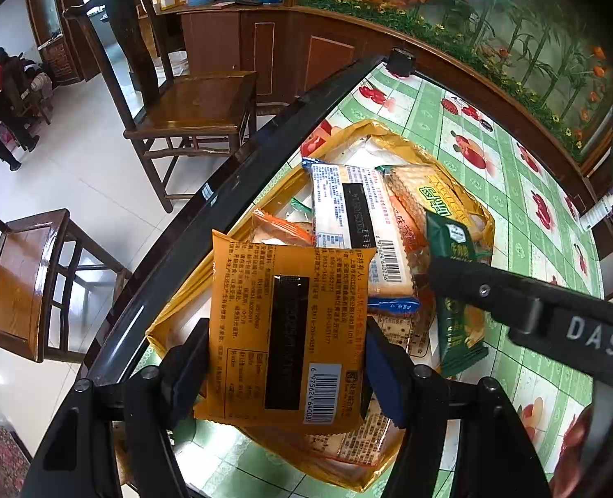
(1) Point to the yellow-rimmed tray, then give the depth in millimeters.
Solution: column 175, row 323, 150 mm
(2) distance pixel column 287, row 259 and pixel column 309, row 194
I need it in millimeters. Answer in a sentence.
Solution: In the real scene, pixel column 287, row 259 and pixel column 309, row 194 are separated by 119 mm, point to point.
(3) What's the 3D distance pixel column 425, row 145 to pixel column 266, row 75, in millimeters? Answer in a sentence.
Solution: In the real scene, pixel column 425, row 145 and pixel column 266, row 75 are separated by 1257 mm, point to point.
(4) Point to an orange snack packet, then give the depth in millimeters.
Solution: column 288, row 335, 100 mm
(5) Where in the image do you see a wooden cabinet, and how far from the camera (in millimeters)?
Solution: column 298, row 56, 1057 mm
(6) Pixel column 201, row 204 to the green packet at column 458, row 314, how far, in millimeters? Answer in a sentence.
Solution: The estimated distance from the green packet at column 458, row 314 to pixel column 201, row 204 is 229 mm.
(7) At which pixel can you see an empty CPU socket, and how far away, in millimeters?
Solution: The camera can't see the empty CPU socket from here.
